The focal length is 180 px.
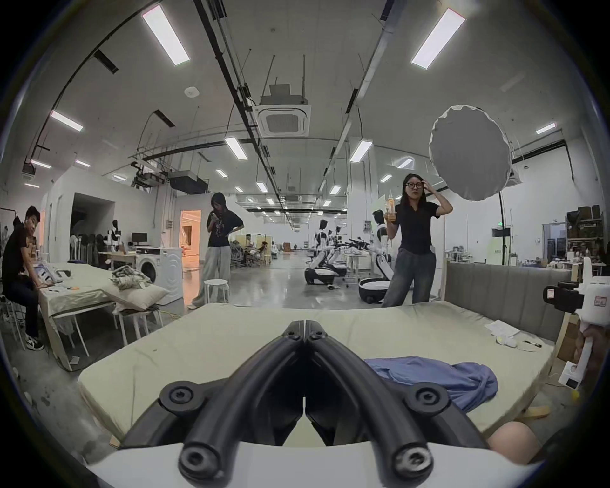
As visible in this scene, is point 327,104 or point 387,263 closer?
point 387,263

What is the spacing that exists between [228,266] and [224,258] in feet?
0.467

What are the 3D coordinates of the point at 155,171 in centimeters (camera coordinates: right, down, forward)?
(-596.5, -293.7, 518.1)

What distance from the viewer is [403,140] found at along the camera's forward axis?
598.8cm

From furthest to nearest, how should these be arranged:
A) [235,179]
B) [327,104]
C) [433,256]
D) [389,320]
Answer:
[235,179] → [327,104] → [433,256] → [389,320]

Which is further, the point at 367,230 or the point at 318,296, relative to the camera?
the point at 367,230

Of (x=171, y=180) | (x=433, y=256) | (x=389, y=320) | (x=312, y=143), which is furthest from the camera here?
(x=312, y=143)

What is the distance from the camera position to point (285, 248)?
8.332m

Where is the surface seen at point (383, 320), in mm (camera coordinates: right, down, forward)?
(493, 476, 1000)

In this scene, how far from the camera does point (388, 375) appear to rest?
1.579ft

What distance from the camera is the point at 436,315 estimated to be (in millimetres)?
951

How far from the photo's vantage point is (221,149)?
6.635m

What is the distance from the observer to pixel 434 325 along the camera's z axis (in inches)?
32.21

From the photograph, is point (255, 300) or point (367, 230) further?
point (367, 230)

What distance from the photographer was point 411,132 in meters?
5.325

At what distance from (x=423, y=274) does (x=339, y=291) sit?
2.457m

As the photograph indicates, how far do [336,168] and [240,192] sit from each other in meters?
4.818

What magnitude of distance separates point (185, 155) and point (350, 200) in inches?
295.94

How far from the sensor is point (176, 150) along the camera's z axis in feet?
13.303

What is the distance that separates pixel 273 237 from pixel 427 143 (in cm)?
819.3

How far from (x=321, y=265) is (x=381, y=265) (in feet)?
7.081

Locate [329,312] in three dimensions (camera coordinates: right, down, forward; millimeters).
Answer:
(165, 466, 1176)

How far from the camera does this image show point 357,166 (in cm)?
656.9
